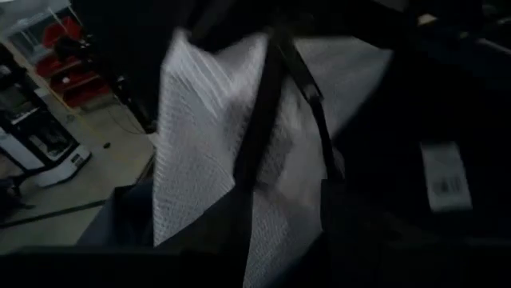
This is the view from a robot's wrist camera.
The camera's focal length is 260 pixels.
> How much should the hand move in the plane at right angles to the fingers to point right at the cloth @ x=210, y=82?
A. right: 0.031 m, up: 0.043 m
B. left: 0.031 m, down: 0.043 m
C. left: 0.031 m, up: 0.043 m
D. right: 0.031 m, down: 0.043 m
C.
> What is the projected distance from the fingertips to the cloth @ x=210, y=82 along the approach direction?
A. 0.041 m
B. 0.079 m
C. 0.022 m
C.
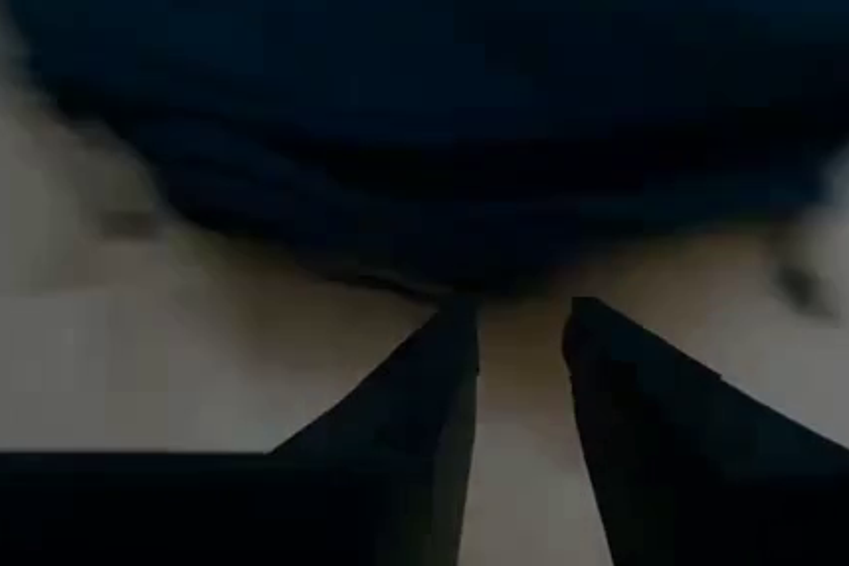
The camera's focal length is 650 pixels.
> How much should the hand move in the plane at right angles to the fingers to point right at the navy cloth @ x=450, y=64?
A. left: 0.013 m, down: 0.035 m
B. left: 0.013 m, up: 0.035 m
B.
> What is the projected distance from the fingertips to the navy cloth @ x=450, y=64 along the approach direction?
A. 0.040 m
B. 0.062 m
B.
